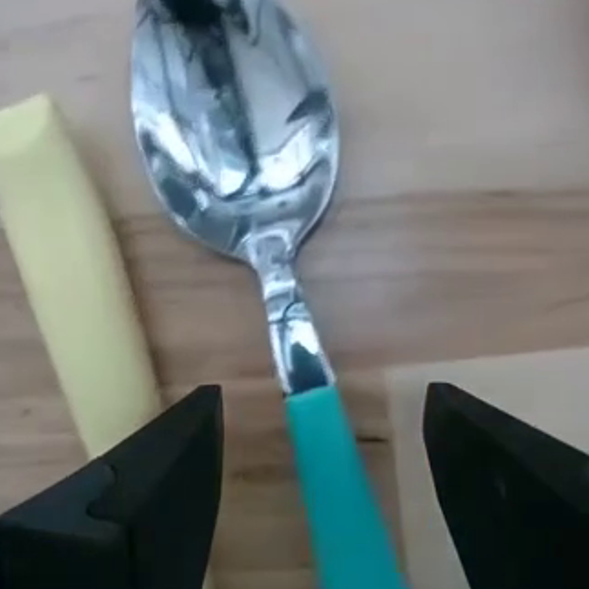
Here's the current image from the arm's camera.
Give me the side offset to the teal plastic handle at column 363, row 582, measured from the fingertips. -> right: 6 millimetres
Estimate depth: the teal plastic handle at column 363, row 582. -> approximately 106 millimetres
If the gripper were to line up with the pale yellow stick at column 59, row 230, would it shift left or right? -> left
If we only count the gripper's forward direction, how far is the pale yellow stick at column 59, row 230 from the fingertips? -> approximately 19 millimetres
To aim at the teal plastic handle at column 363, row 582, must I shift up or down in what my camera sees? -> down
